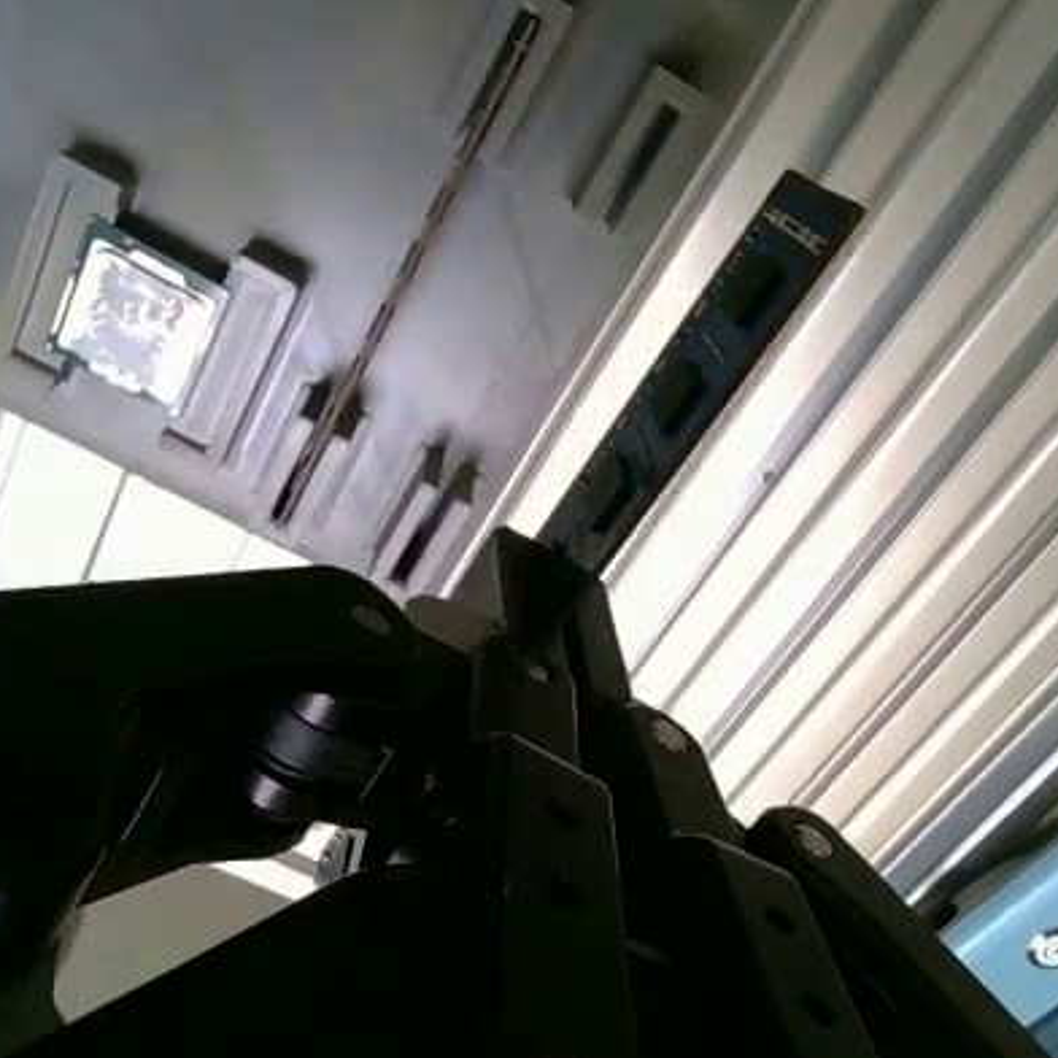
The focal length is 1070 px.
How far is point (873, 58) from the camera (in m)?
0.25
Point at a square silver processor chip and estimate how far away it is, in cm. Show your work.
Position in the image: (141, 314)
Endpoints: (68, 285), (203, 353)
Size in pixels = √((203 - 68)² + (353 - 285)²) = 151 px
Physical size ≈ 3.6 cm
Depth = focal length × physical size / size in pixels = 1070 × 3.6 / 151 = 25.5 cm
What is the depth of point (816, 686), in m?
0.34
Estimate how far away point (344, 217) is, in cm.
26.5
